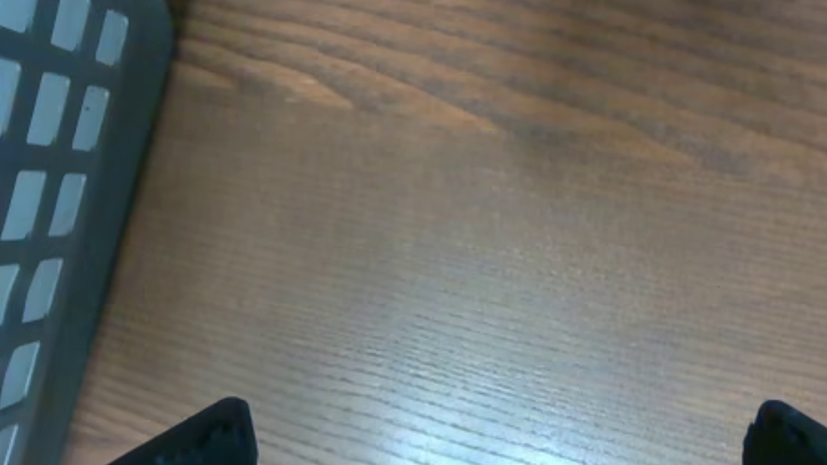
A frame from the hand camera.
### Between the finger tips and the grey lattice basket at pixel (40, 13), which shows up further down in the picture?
the finger tips

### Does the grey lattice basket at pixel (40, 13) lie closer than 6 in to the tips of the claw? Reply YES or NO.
NO

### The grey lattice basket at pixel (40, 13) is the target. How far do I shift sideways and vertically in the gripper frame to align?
6.1 in left and 2.0 in up

